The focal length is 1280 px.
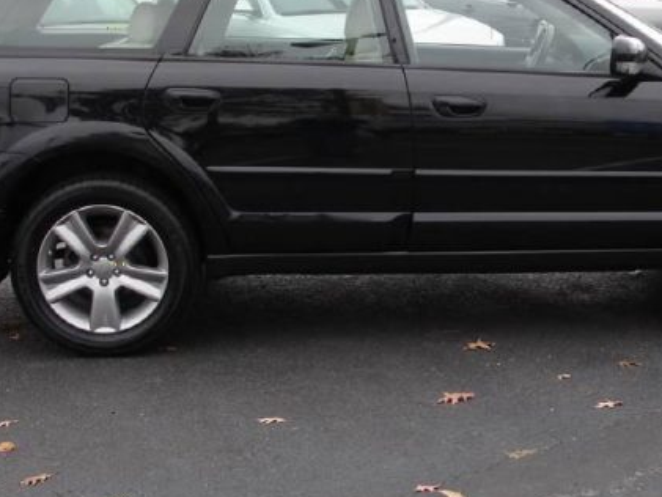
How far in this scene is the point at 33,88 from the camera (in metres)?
5.21

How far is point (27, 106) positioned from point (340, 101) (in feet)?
4.12

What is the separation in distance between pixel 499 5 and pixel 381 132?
0.77 metres

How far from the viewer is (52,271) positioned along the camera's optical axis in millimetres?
5320

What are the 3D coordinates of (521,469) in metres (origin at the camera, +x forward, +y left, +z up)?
(4.18, -0.62, -0.72)

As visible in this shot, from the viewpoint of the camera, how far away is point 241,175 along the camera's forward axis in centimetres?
521

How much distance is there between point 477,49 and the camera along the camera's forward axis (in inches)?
208

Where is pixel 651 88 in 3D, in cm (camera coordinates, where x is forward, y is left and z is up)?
(520, -133, 66)

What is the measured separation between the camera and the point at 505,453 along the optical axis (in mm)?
4306

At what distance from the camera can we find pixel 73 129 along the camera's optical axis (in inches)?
204

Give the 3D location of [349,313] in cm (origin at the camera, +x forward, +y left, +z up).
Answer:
(598, -9, -30)

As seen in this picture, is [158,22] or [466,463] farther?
[158,22]

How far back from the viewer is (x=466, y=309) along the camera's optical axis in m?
6.01

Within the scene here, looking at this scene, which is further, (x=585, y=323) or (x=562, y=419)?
(x=585, y=323)

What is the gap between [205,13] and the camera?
17.3 ft

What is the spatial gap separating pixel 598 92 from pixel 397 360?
4.56ft

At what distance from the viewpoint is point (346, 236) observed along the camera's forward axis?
5.27m

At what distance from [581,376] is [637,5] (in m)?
8.81

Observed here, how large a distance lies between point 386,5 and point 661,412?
200cm

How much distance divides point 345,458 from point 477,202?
138 cm
